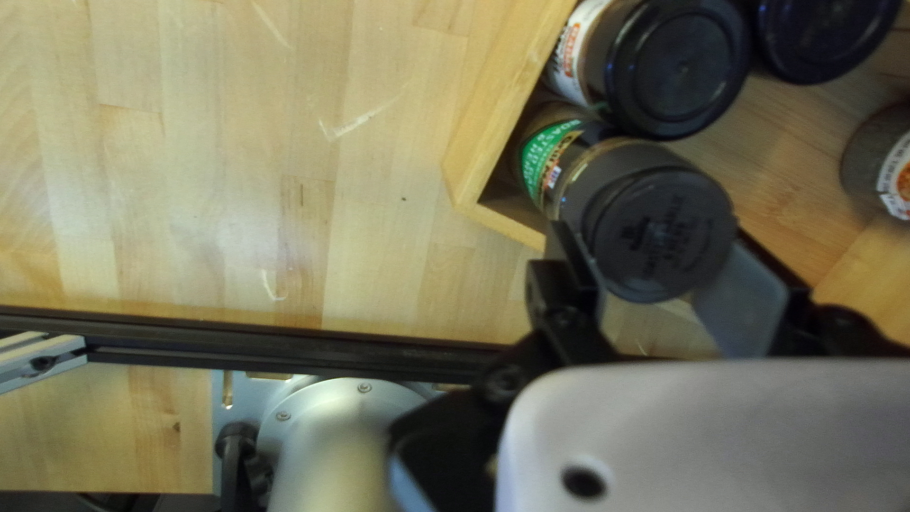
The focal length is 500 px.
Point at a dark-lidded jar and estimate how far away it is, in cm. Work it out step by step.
Pixel: (642, 206)
Opposite edges: (576, 235), (672, 152)
Apparent span = √((672 - 576)² + (235 - 152)²) = 127 px
Physical span ≈ 3.5 cm
Distance from the camera = focal length × physical span / apparent span = 500 × 3.5 / 127 = 13.8 cm
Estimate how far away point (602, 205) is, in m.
0.14
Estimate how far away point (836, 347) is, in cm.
10.7
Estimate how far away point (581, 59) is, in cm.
16.5
